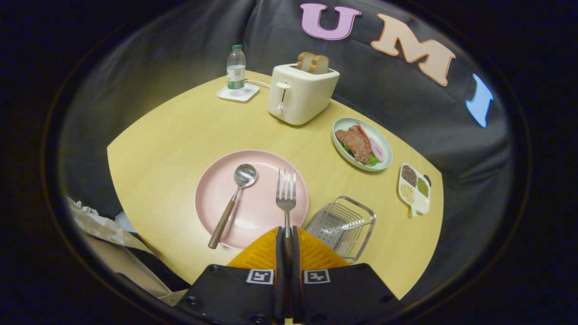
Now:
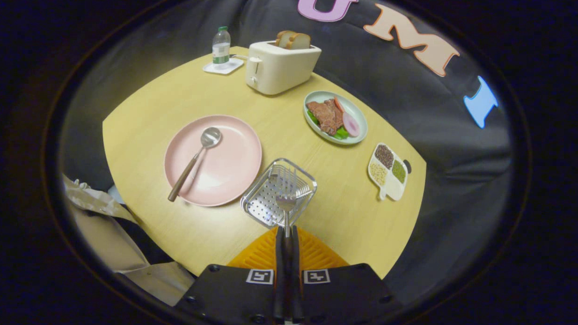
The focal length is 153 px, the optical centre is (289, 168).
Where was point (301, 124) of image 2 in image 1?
[333, 154]
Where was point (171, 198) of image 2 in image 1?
[212, 246]
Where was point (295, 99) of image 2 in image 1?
[321, 128]
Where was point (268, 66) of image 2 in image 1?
[297, 93]
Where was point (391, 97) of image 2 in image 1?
[403, 115]
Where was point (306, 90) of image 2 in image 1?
[330, 118]
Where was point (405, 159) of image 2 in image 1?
[424, 174]
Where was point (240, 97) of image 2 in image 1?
[265, 128]
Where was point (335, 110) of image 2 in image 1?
[362, 137]
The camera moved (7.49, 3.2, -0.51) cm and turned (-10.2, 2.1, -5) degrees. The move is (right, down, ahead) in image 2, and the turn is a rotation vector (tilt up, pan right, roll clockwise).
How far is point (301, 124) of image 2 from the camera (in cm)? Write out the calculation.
In image 1: (333, 154)
Lens distortion: too large to triangulate
Depth ≈ 38.5 cm
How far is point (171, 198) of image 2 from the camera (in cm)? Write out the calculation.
In image 1: (212, 246)
Lens distortion: too large to triangulate
Depth ≈ 20.4 cm
